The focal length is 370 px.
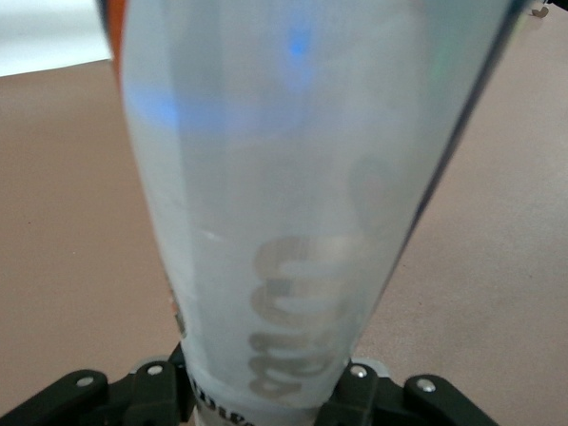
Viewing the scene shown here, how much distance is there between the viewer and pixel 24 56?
1.365 ft

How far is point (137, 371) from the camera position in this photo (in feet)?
0.385

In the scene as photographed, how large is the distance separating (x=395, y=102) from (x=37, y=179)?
0.986 ft

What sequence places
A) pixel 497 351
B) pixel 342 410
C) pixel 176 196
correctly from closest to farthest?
pixel 176 196, pixel 342 410, pixel 497 351

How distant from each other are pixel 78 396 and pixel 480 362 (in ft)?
0.681

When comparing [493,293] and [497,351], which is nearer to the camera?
[497,351]

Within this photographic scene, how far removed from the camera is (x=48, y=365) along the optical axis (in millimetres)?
182

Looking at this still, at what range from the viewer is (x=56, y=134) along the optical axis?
318 mm

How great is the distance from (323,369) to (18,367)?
0.168 m

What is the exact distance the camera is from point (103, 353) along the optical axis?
7.46 inches

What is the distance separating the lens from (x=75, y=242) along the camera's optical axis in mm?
238

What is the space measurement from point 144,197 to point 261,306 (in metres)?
0.231

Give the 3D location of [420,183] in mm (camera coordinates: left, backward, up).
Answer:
(-24, -65, 5)

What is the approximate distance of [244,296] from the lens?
7.1cm

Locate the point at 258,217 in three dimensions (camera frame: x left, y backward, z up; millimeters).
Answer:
(4, -60, -1)

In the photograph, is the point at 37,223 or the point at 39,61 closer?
the point at 37,223

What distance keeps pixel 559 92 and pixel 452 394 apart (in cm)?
62.3

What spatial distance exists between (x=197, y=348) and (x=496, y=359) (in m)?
0.199

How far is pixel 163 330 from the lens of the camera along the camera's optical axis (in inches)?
7.98

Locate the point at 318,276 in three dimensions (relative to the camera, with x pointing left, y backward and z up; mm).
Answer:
(-6, -68, -12)

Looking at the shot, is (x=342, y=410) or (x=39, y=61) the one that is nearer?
(x=342, y=410)

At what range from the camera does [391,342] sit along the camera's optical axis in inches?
8.44

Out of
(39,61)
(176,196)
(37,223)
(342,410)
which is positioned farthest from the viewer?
(39,61)
